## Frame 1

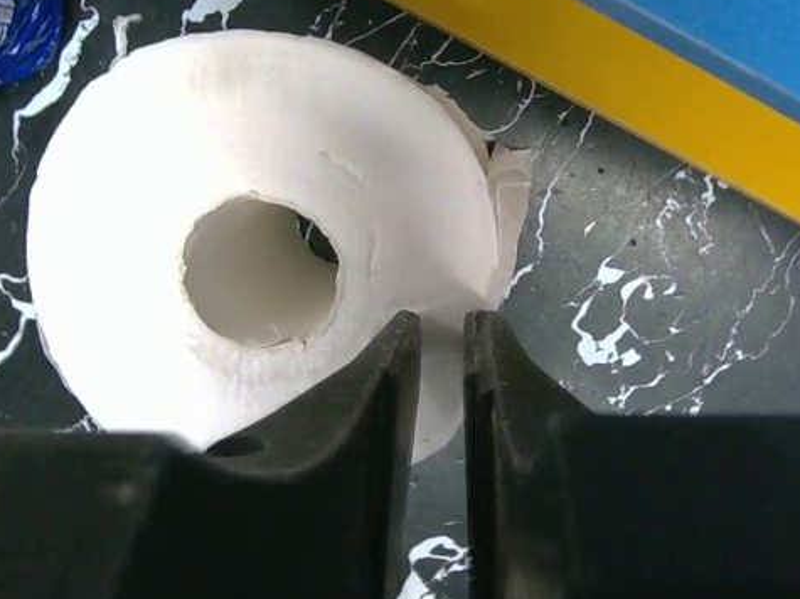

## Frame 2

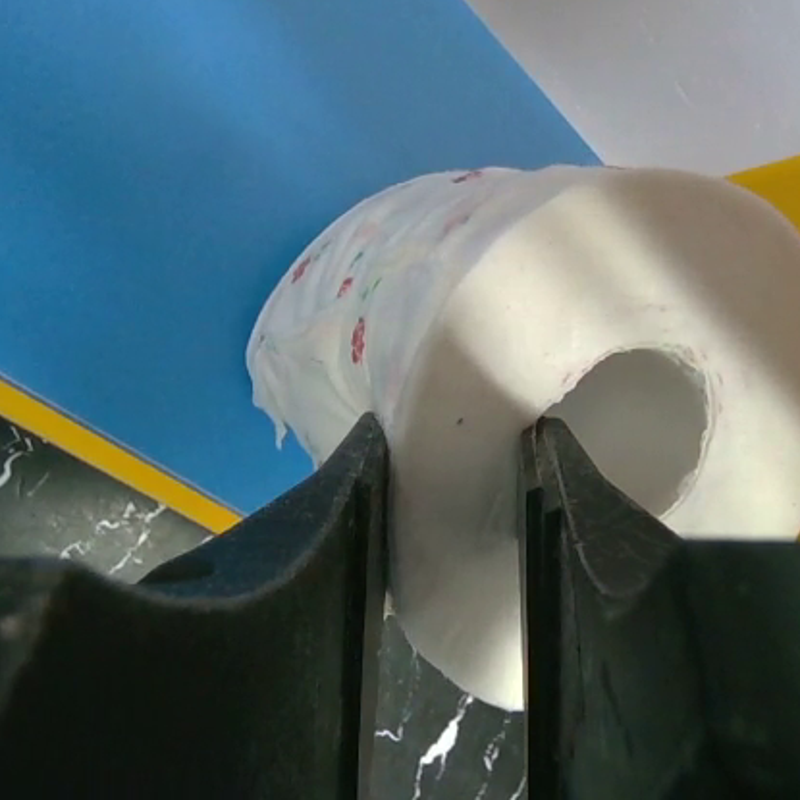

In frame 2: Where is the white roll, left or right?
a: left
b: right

b: right

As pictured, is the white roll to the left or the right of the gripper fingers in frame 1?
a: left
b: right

a: left

